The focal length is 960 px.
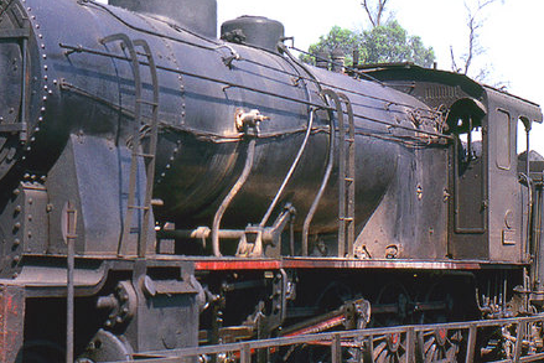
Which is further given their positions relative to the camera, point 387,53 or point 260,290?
point 387,53

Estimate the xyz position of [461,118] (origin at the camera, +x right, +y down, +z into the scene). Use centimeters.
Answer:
(221, -74, 1151)

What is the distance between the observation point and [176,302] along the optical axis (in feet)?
20.6

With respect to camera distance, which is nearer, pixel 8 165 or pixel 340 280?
pixel 8 165

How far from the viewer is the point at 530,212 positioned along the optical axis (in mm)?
12403

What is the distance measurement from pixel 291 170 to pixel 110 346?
316 centimetres

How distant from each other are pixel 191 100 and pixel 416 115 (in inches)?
169

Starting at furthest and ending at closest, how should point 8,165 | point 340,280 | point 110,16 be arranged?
1. point 340,280
2. point 110,16
3. point 8,165

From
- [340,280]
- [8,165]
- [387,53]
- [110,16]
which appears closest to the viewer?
[8,165]

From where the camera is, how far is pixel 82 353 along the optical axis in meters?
5.96

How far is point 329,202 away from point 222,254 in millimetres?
1508

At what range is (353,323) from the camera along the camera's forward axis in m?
8.94

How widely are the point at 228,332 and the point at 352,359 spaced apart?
1.92 metres

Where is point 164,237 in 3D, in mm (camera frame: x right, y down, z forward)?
(-870, 451, 7728)

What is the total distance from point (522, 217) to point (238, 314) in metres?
5.41

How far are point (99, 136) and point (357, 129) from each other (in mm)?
3748

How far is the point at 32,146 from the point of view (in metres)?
5.92

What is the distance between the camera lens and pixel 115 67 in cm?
660

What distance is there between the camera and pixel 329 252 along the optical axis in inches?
383

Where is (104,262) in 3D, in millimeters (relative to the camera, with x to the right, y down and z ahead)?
(-1015, 490, 5782)

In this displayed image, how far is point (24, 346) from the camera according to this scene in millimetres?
5751

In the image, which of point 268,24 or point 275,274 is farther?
point 268,24

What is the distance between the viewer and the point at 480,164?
1125 cm
